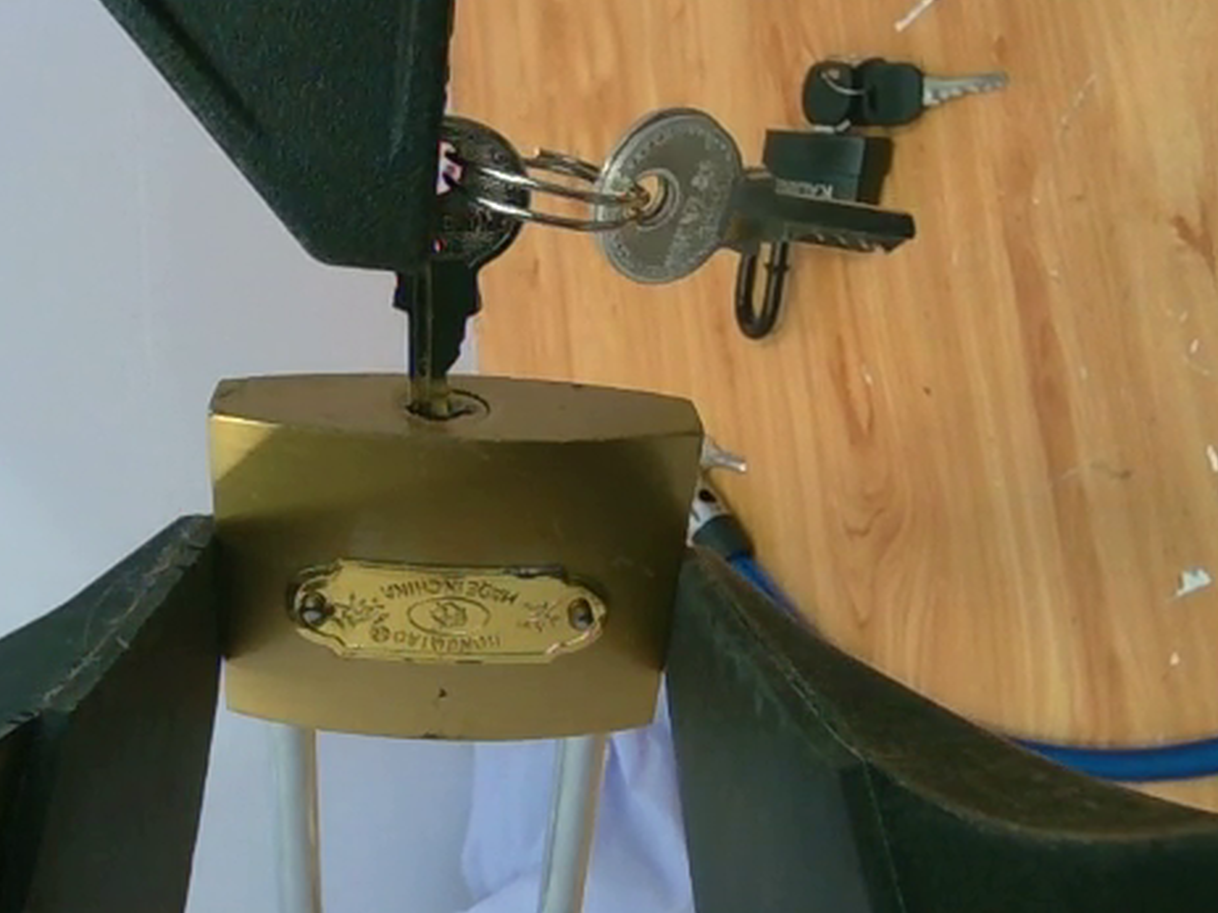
With scissors working down from the picture's top, which of the unreadable nameplate or the small key at (898, 85) do they reach first? the small key
If this photo were converted to a disparity image with closer points shown lighter, which would be lighter, the unreadable nameplate or the small key at (898, 85)? the unreadable nameplate
Would turning the camera right reduce the error in centring the unreadable nameplate? no
If a zoomed-in crop is centered on the padlock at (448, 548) and I want it on the small key at (898, 85) instead, which way do I slide the crop, left or right? right
If I put my fingers on the left side of the small key at (898, 85), from the camera's view, are they between the small key at (898, 85) and the padlock? yes
If the padlock gets picked up only if it is not closer to the camera than the small key at (898, 85), does the padlock get picked up? no
